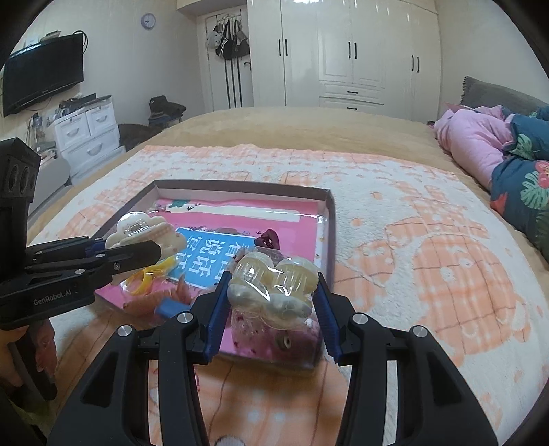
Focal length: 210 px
**Question:** Is the spot at pixel <352, 212> more distant from the camera than 190 mm? Return a boolean.
**Answer:** true

**Question:** The spot at pixel <241, 239> and the spot at pixel <352, 212>: distance?
**Answer:** Approximately 160 mm.

**Question:** Between the spot at pixel <278, 68> and the spot at pixel <196, 337>, which is at greater depth?
**Answer:** The spot at pixel <278, 68> is farther.

**Question:** Say how far the spot at pixel <196, 337> is from the spot at pixel <278, 68>.
**Answer:** Estimated: 2666 mm.

**Question:** Which one is closer to the lens, the spot at pixel <263, 126> or the spot at pixel <281, 358>, in this image?
**Answer:** The spot at pixel <281, 358>, I think.

**Question:** I'm wondering how far the spot at pixel <281, 358> is from the spot at pixel <263, 126>.
**Answer:** About 812 mm apart.

**Question:** Depth check: which is nearer the camera, the spot at pixel <241, 239> or the spot at pixel <323, 259>?
**Answer:** Pretty sure it's the spot at pixel <323, 259>.

